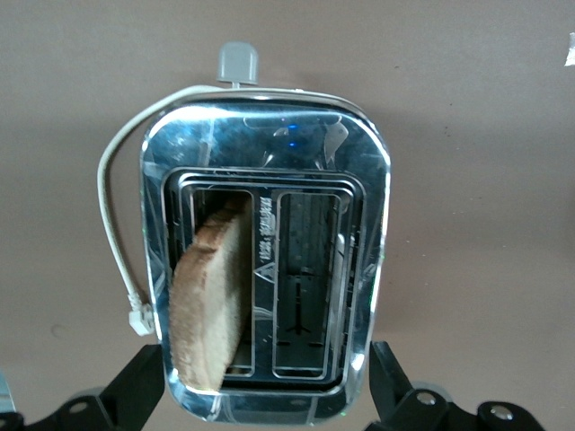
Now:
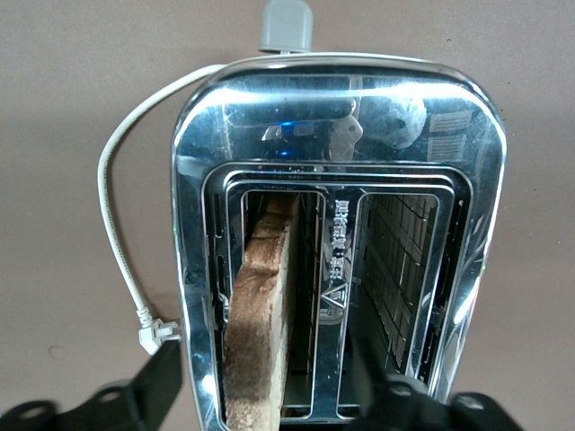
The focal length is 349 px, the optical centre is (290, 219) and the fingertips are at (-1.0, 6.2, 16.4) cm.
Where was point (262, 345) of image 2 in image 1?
[196, 300]
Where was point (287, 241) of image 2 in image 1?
[235, 231]
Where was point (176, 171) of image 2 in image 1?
[143, 173]
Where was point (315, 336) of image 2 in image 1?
[252, 306]
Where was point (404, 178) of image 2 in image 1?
[315, 182]
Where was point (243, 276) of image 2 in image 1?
[190, 252]
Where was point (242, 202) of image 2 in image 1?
[191, 197]
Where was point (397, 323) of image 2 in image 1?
[327, 302]
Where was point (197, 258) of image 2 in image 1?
[158, 240]
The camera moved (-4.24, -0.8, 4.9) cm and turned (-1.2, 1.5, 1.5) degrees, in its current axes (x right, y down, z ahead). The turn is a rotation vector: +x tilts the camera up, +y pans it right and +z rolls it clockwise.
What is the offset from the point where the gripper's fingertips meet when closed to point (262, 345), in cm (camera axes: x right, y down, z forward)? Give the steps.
Same point in image 1: (196, 300)
Lens distortion: small
Without the rotation = (196, 300) rotated by (1.2, -1.5, -1.5) degrees = (189, 295)
Disparity in x = 189 − 262 = -73 px
Pixels from centre = 189 − 290 = -101 px
Depth = (focal length × move right − pixels from centre × move ahead) / disparity = (349 × (-4.24) − (-101) × 4.9) / (-73) = (-1479.76 − (-494.9)) / (-73) = -984.86 / (-73) = 13.5 cm
Right of the camera = (x − centre x) × depth / focal length = (262 − 290) × 13.5 / 349 = -1.1 cm
Down from the camera = (y − centre y) × depth / focal length = (345 − 219) × 13.5 / 349 = 4.9 cm
From the fingertips = (right, down, depth) − fingertips = (-1.1, 4.9, 13.5) − (-1.0, 6.2, 16.4) = (-0.1, -1.3, -2.9) cm
Would closing now pinch that exact spot? maybe
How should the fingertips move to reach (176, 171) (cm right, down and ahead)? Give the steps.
Same point in image 1: (143, 173)
Lens distortion: small
Without the rotation = (143, 173) rotated by (1.2, -1.5, -1.5) degrees = (130, 169)
Disparity in x = 130 − 176 = -46 px
Pixels from centre = 130 − 290 = -160 px
Depth = (focal length × move right − pixels from centre × move ahead) / disparity = (349 × (-4.24) − (-160) × 4.9) / (-46) = (-1479.76 − (-784)) / (-46) = -695.76 / (-46) = 15.1 cm
Right of the camera = (x − centre x) × depth / focal length = (176 − 290) × 15.1 / 349 = -4.9 cm
Down from the camera = (y − centre y) × depth / focal length = (171 − 219) × 15.1 / 349 = -2.1 cm
From the fingertips = (right, down, depth) − fingertips = (-4.9, -2.1, 15.1) − (-1.0, 6.2, 16.4) = (-3.9, -8.3, -1.3) cm
Would closing now pinch that exact spot? no
